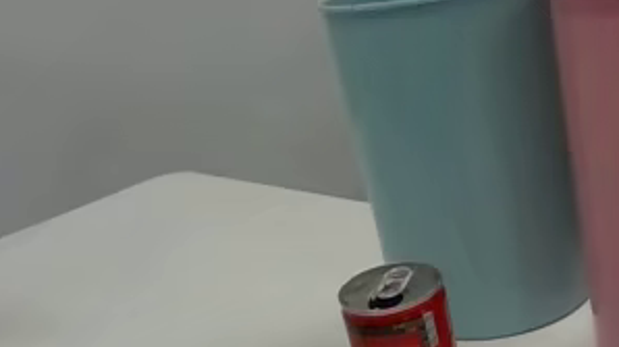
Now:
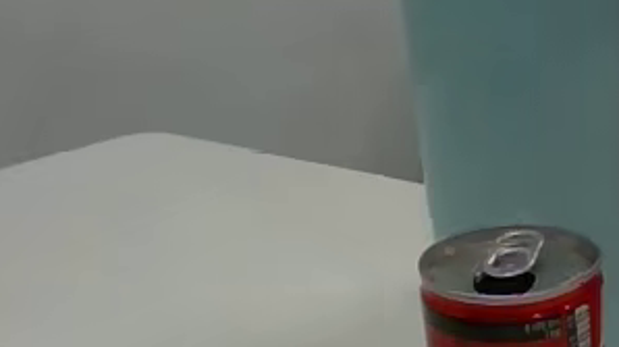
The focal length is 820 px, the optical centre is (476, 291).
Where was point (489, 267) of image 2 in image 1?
[379, 292]
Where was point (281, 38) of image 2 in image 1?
[292, 57]
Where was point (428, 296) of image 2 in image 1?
[344, 313]
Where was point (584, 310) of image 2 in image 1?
[430, 314]
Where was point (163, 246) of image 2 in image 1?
[197, 267]
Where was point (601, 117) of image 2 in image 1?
[477, 178]
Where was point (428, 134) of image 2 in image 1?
[372, 189]
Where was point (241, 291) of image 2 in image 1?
[255, 301]
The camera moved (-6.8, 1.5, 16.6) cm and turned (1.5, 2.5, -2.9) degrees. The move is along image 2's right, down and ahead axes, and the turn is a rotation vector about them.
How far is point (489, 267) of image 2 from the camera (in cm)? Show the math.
In image 1: (379, 292)
Lens distortion: small
With the camera's turn undone = (379, 292) rotated by (-1.5, -2.5, 2.9) degrees = (342, 308)
Disparity in x = 342 - 489 = -147 px
Pixels from centre = 342 - 476 = -134 px
Depth = (focal length * move right - pixels from centre * move ahead) / disparity = (820 * (-6.8) - (-134) * 16.6) / (-147) = (-5576 - (-2224.4)) / (-147) = -3351.6 / (-147) = 22.8 cm
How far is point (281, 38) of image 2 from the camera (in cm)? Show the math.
In image 1: (292, 57)
Lens distortion: small
With the camera's turn undone = (292, 57) rotated by (-1.5, -2.5, 2.9) degrees = (267, 68)
Disparity in y = 68 - 38 = 30 px
Pixels from centre = 68 - 291 = -223 px
Depth = (focal length * move down - pixels from centre * move ahead) / disparity = (820 * 1.5 - (-223) * 16.6) / 30 = (1230 - (-3701.8)) / 30 = 4931.8 / 30 = 164.4 cm
